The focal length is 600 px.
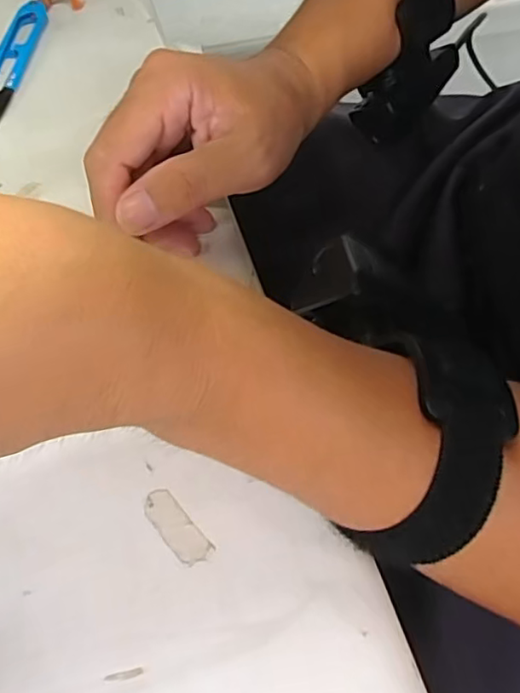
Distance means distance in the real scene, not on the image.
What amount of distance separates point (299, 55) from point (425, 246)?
7.44 inches

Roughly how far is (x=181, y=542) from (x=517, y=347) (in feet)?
0.779

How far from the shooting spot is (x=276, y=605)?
227 mm

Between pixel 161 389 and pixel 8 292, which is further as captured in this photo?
pixel 161 389

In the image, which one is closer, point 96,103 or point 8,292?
point 8,292

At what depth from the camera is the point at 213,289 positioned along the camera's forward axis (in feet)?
0.514

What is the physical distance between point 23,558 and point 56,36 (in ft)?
0.971

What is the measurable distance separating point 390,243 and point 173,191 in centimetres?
24.7

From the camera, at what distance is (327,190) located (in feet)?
1.534

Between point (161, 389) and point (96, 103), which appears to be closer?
point (161, 389)

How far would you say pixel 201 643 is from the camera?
0.714 ft

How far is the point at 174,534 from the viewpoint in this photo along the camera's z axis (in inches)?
9.16

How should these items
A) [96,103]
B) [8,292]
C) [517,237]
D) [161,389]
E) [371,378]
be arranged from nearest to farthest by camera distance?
[8,292], [161,389], [371,378], [96,103], [517,237]

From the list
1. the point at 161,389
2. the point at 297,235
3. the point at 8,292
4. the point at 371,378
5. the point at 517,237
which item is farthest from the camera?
the point at 297,235

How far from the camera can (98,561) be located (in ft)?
0.735

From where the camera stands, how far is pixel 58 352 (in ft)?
0.437

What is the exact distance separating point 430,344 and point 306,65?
0.160 m

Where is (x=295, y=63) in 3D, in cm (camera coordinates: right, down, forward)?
(1.6, -13.7, 28.0)

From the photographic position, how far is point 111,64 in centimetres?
33.6

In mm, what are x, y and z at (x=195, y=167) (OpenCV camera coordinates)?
(-26, -73, 233)

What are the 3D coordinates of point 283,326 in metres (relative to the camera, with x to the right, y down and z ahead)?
(0.005, -0.006, 0.161)

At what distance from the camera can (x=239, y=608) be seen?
225 mm

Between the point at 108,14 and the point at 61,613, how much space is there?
334 mm
